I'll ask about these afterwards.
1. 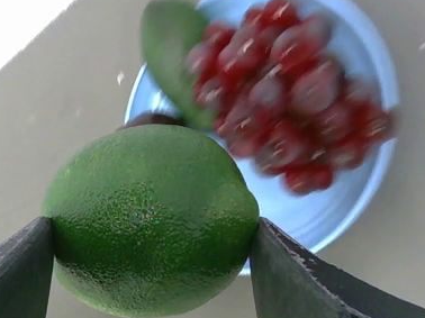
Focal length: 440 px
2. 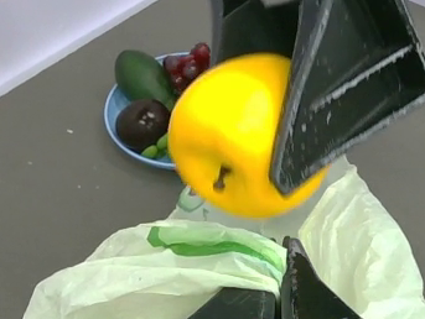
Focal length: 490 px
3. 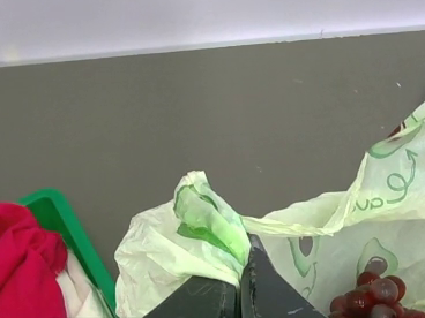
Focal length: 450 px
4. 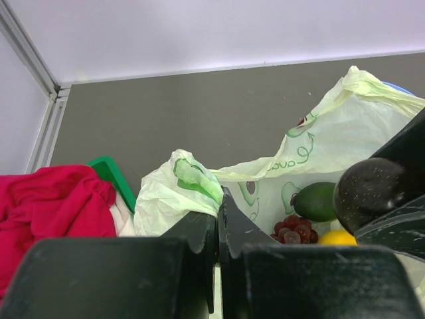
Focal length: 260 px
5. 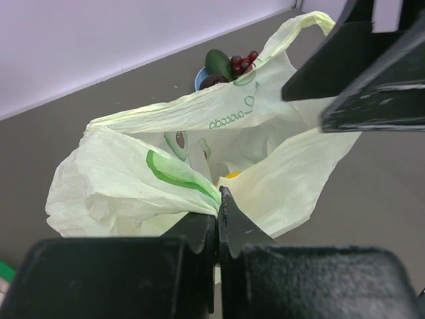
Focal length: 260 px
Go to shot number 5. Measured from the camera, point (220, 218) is 10 centimeters away.
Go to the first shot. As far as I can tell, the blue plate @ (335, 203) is 28 centimeters from the camera.
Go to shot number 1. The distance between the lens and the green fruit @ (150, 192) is 13 centimeters.
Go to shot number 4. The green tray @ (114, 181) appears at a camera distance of 41 centimeters.
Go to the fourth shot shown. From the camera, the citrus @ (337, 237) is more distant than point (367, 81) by 10 centimeters.
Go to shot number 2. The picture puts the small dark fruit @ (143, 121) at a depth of 55 centimeters.
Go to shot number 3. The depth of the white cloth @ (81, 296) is 39 centimeters.
